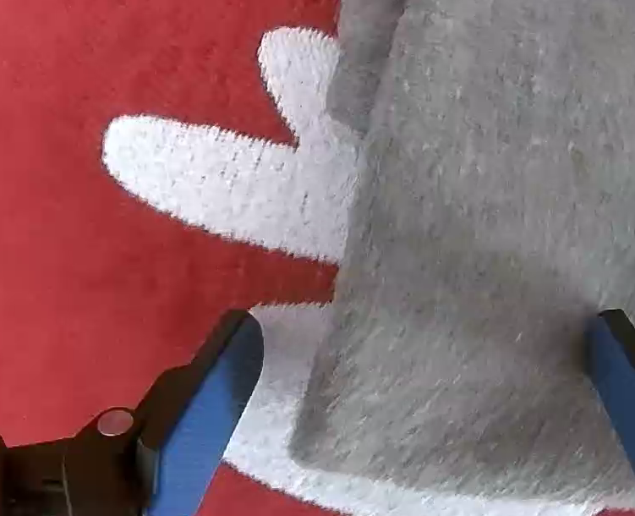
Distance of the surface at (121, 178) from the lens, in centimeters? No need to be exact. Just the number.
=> 14
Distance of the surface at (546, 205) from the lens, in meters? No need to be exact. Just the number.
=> 0.10
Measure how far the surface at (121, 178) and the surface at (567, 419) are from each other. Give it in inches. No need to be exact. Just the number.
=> 5
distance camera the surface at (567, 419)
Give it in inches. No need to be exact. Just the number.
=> 4
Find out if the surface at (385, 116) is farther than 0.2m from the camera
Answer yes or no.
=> no
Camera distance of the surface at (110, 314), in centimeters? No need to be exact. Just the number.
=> 14
